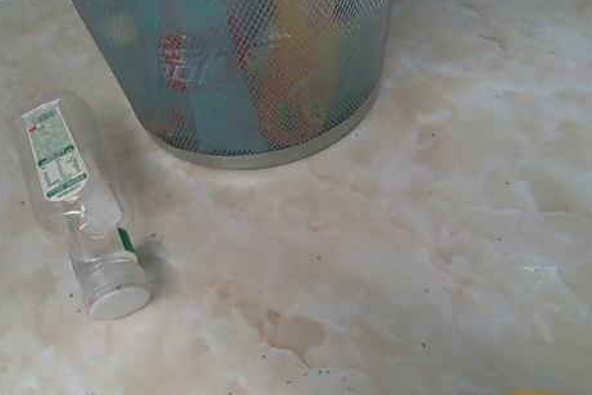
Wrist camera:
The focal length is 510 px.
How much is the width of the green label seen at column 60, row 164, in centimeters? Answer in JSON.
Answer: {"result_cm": 2.9}
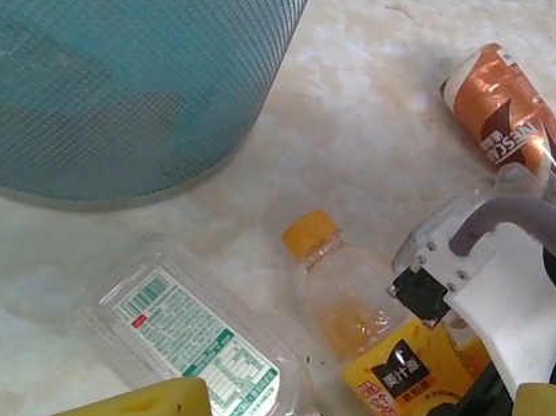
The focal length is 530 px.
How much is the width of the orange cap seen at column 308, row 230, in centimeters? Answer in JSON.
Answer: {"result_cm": 2.0}
